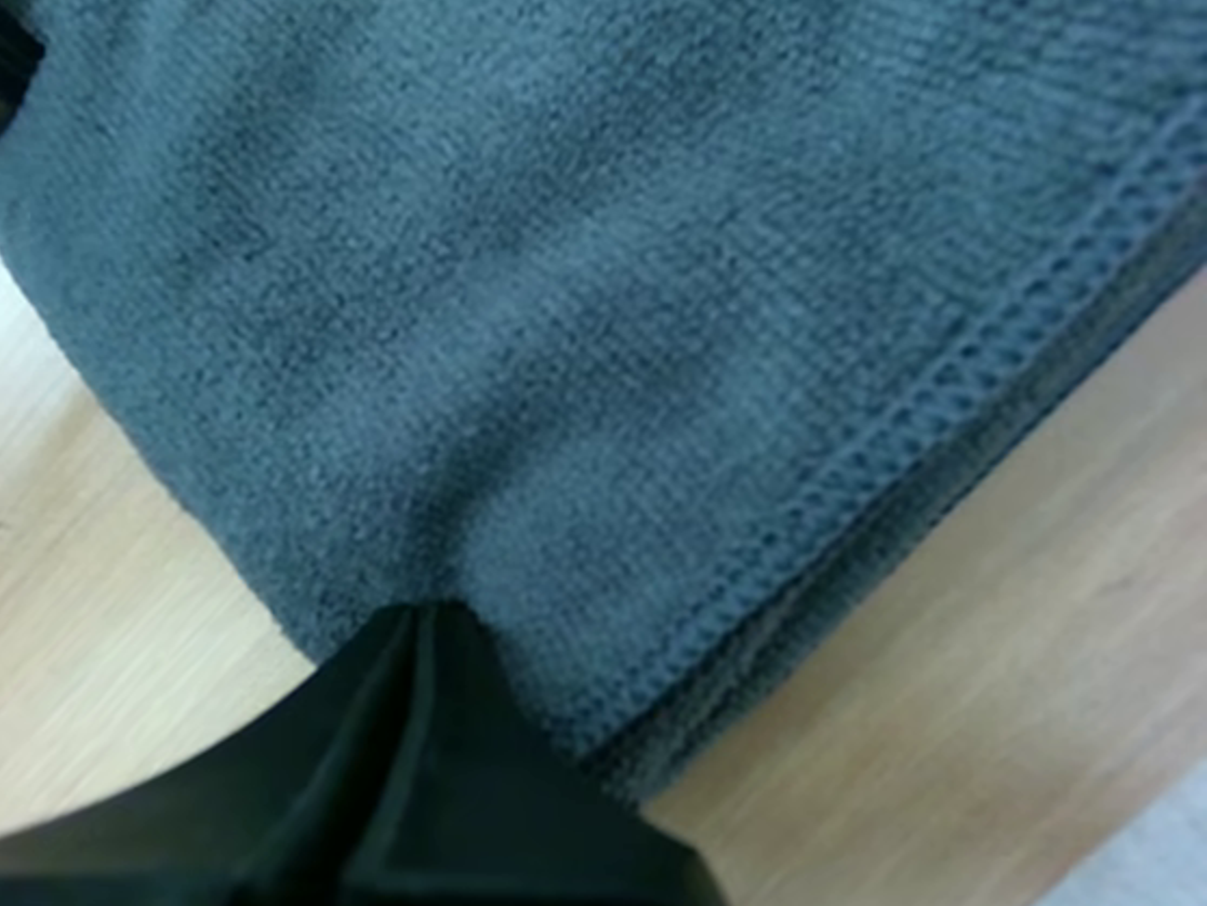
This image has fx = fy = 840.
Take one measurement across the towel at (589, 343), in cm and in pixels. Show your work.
Physical size ~ 15.3 cm
Endpoints: (57, 343), (1119, 343)
Size in pixels = 1119 - 57 = 1062 px
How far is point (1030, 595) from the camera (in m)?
0.10
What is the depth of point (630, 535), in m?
0.10
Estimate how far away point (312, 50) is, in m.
0.13
